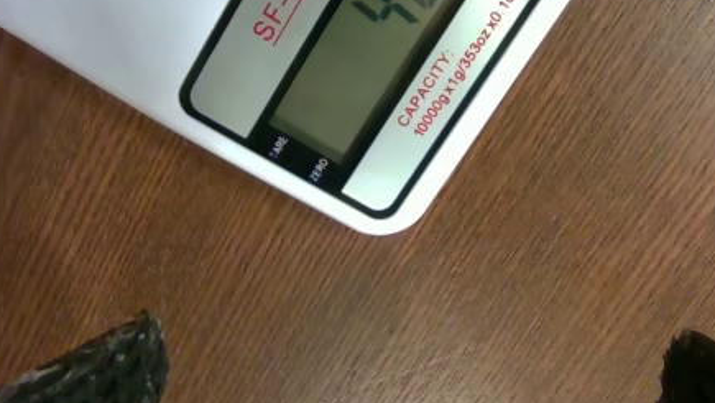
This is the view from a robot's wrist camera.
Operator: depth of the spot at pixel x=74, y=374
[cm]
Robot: ~7.8 cm
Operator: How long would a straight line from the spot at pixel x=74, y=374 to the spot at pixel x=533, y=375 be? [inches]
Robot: ~4.9 in
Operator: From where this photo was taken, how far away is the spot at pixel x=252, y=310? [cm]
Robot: ~15.9 cm
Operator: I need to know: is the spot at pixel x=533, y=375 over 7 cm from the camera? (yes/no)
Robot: Yes
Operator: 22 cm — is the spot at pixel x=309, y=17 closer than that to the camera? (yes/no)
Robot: Yes
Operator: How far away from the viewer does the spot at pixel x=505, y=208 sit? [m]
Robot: ~0.144 m
